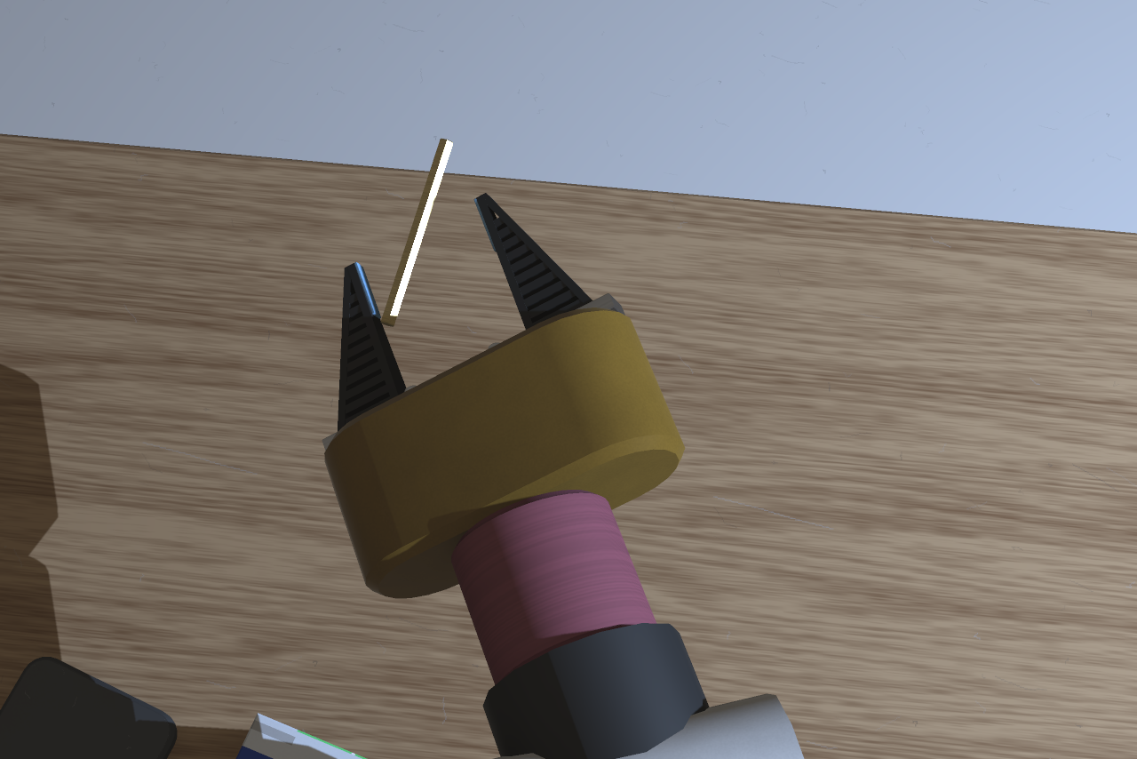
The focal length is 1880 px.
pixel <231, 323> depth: 84.9 cm
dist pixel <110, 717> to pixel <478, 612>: 22.2 cm
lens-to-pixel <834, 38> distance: 169.9 cm
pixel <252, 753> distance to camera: 73.9 cm
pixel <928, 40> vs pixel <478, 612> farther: pixel <928, 40>
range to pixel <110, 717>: 77.6 cm
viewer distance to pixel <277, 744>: 74.0 cm
